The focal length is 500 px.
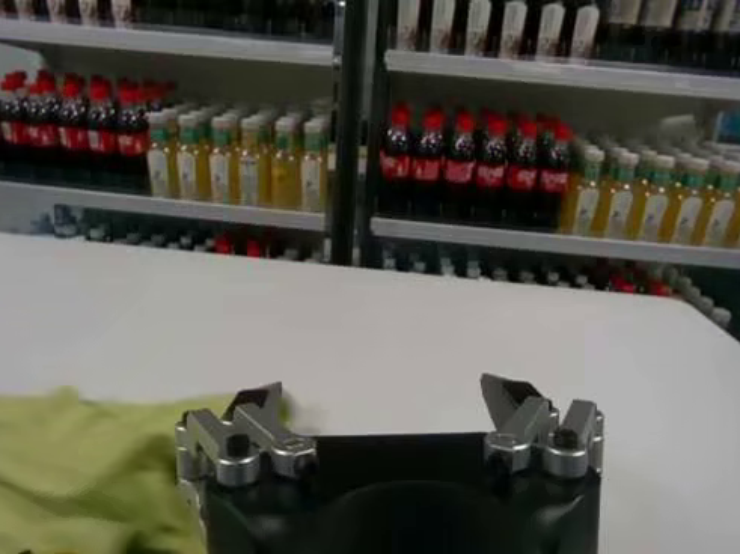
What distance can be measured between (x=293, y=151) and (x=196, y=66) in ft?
1.514

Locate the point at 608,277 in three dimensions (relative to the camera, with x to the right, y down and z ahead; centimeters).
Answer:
(61.0, 0.2, 127.1)

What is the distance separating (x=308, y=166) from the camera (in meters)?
1.142

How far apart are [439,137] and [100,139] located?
2.555 feet

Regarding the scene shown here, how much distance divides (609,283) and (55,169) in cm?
138.6

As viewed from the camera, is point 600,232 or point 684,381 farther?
point 600,232

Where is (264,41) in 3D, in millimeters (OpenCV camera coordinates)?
(-220, -492, 1047)

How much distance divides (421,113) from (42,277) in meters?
1.006

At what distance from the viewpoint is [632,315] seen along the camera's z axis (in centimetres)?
59.7

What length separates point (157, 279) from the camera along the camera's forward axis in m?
0.586

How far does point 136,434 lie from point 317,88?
1.194 meters

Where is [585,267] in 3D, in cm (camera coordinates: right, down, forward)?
(57.9, -2.6, 133.7)

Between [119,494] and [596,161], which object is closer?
[119,494]

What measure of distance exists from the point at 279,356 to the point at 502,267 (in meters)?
0.990

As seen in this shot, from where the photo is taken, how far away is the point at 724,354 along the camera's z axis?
523mm

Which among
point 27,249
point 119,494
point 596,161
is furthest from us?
point 596,161

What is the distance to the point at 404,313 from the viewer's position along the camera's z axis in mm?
552

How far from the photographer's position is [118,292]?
54.6 cm

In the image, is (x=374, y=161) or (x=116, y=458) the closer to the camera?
(x=116, y=458)

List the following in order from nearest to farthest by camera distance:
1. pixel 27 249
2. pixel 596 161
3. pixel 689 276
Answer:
pixel 27 249 < pixel 596 161 < pixel 689 276

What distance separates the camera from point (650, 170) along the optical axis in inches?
42.68

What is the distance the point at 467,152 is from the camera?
1.106m

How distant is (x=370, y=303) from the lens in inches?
22.42
